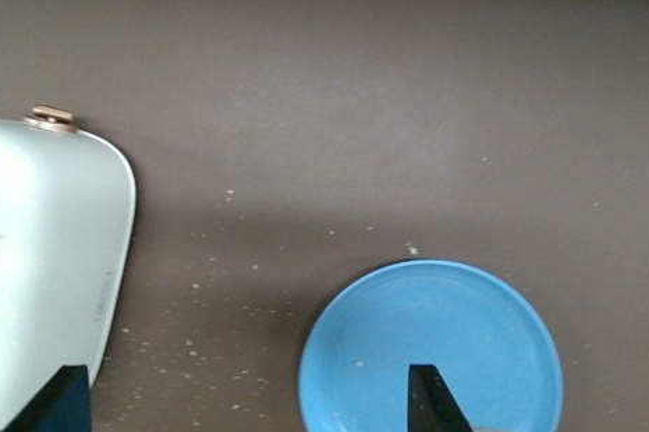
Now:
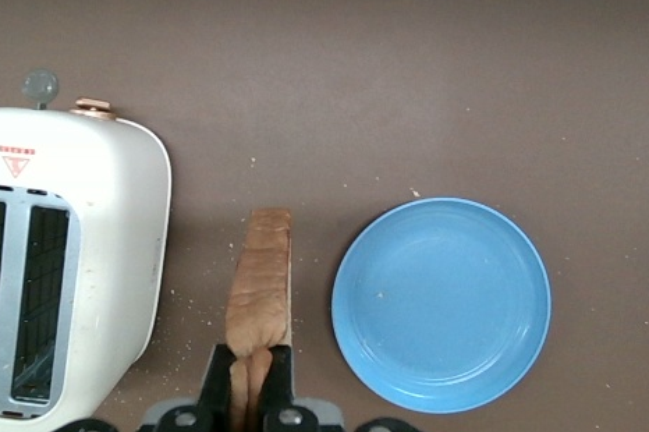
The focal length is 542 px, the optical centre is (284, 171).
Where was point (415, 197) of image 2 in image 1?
[412, 255]
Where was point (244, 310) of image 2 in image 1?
moved
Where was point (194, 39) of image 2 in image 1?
[178, 51]
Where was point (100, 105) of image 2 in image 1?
[61, 115]
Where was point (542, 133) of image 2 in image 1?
[570, 195]
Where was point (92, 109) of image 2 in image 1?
[50, 119]
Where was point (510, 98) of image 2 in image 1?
[536, 151]
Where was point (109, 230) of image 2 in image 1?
[22, 270]
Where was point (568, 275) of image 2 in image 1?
[587, 366]
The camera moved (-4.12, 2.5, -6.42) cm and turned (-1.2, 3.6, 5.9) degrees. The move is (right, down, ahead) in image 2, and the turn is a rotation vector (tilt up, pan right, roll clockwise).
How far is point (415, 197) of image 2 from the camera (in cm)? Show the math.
In image 1: (412, 255)
Lens distortion: small
Without the rotation = (412, 255) rotated by (1.2, -3.6, -5.9) degrees = (383, 231)
Disparity in y = 231 − 197 = 34 px
Pixels from centre = 231 − 171 = 60 px
Depth = (focal length × move down − pixels from centre × move ahead) / disparity = (542 × 2.5 − 60 × (-6.42)) / 34 = (1355 − (-385.2)) / 34 = 1740.2 / 34 = 51.2 cm
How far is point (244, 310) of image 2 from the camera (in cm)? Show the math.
In image 1: it moved, so can't triangulate
Depth by eye ≈ 16.5 cm
